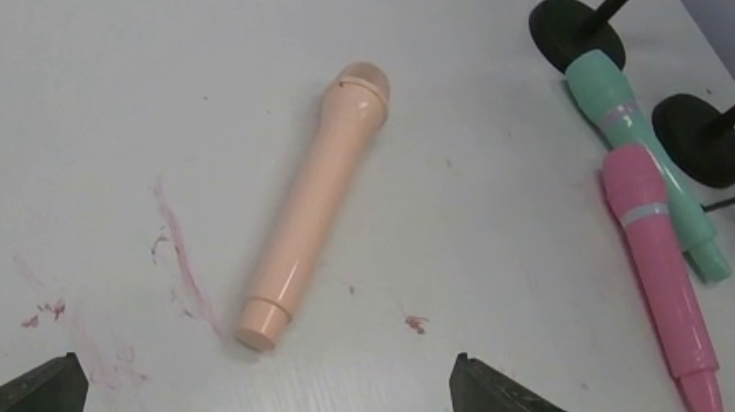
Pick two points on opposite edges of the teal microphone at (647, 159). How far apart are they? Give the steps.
Physical span ~ 23.5 cm
Opposite edges: (579, 57), (726, 277)
Span in the image = sqrt((726 - 579)**2 + (277 - 57)**2) = 265 px
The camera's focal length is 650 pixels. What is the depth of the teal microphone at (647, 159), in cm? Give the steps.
Depth = focal length * physical span / span in the image = 650 * 23.5 / 265 = 57.6 cm
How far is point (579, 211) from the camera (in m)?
0.554
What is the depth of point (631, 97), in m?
0.586
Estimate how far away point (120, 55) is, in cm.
45.3
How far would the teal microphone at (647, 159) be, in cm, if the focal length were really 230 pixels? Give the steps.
Depth = focal length * physical span / span in the image = 230 * 23.5 / 265 = 20.4 cm
